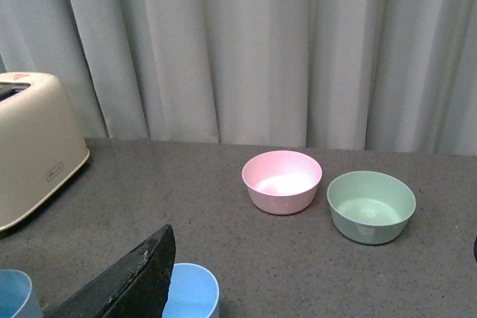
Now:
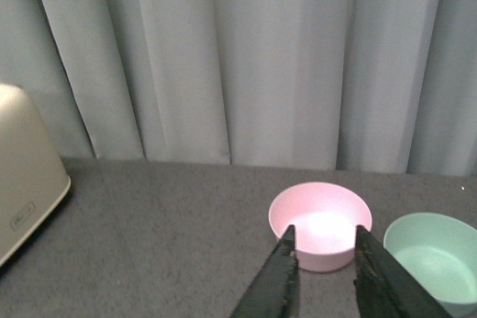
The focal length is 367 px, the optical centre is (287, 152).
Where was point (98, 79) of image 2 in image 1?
[113, 71]
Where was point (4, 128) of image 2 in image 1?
[43, 103]
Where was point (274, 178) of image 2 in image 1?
[254, 152]
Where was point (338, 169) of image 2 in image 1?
[307, 146]
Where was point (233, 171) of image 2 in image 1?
[220, 148]
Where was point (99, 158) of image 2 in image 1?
[112, 138]
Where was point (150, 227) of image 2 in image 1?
[152, 185]
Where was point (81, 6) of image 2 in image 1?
[102, 13]
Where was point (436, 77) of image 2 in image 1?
[383, 69]
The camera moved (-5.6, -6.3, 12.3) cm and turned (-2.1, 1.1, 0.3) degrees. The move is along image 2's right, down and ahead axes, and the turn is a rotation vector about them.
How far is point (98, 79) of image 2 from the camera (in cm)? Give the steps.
In image 1: (113, 71)
Lens distortion: small
With the camera's turn undone = (113, 71) rotated by (2.1, -1.1, -0.3) degrees = (102, 57)
Shift in y = 57 - 79 = -22 px
Pixels from centre = 57 - 152 = -95 px
Depth = (focal length * move down - pixels from centre * move ahead) / shift = (367 * (-6.3) - (-95) * 12.3) / (-22) = (-2312.1 - (-1168.5)) / (-22) = -1143.6 / (-22) = 52.0 cm
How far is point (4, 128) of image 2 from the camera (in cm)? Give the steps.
In image 1: (43, 103)
Lens distortion: small
With the camera's turn undone = (43, 103) rotated by (2.1, -1.1, -0.3) degrees = (31, 90)
Shift in y = 90 - 128 = -38 px
Pixels from centre = 90 - 152 = -62 px
Depth = (focal length * move down - pixels from centre * move ahead) / shift = (367 * (-6.3) - (-62) * 12.3) / (-38) = (-2312.1 - (-762.6)) / (-38) = -1549.5 / (-38) = 40.8 cm
